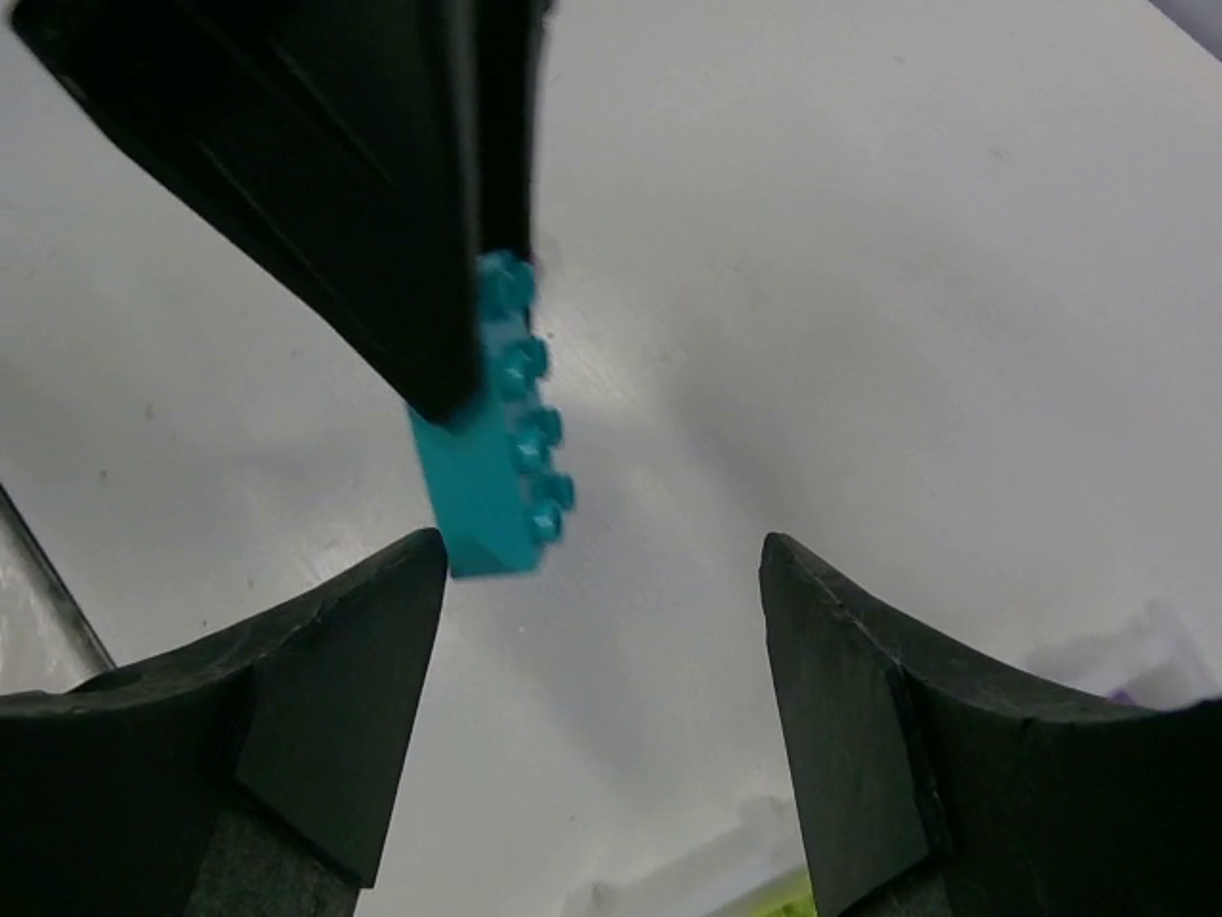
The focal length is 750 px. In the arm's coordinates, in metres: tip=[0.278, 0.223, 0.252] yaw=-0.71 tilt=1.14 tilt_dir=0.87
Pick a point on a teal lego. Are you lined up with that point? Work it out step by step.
Teal lego: pixel (499, 495)
Spot straight below the gripper: (630, 614)
Error right in the image ≈ -0.018 m
Error up in the image ≈ 0.008 m
Image right, in the arm's axes = (cos(yaw), sin(yaw)) = (cos(-0.71), sin(-0.71)) = (0.758, -0.652)
Image up, in the arm's axes = (-sin(yaw), cos(yaw)) = (0.652, 0.758)
Move = error right * image right + error up * image up = -0.018 * (0.758, -0.652) + 0.008 * (0.652, 0.758) = (-0.008, 0.018) m
Goal = tip + move = (0.278, 0.223) + (-0.008, 0.018) = (0.270, 0.241) m
Distance to move = sqrt((-0.008)^2 + 0.018^2) = 0.01970 m
Lined up (within 0.02 m)? 0.01970 < 0.02, so yes
